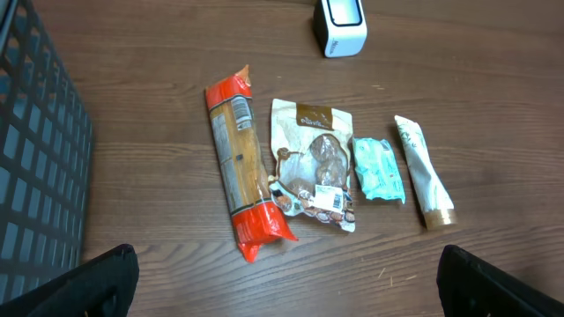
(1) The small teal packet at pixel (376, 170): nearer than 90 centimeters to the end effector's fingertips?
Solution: Yes.
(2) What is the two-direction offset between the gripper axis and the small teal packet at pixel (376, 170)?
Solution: Right: 15.9 centimeters, down: 15.9 centimeters.
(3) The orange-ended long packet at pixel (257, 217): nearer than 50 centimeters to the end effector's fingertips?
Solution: Yes.
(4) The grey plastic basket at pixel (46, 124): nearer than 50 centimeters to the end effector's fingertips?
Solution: Yes.
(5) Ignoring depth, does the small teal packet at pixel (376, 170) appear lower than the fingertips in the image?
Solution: No.
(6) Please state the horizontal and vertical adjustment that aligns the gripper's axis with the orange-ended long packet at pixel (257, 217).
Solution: Left: 3.4 centimeters, down: 16.9 centimeters.
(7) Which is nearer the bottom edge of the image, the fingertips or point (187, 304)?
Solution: Point (187, 304).
